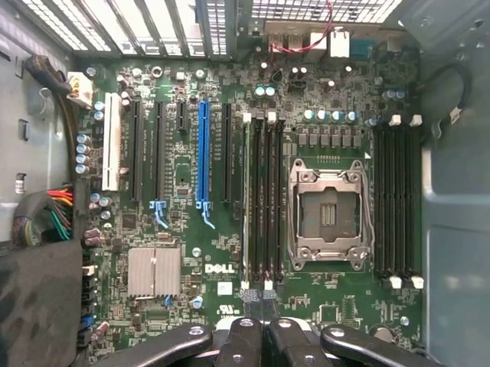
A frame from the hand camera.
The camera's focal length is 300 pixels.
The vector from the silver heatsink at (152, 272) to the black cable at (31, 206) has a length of 4.3 inches.
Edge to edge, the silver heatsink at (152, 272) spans 1.8 inches.
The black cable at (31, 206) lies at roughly 8.1 inches from the camera.
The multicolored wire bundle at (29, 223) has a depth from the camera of 8.0 inches.
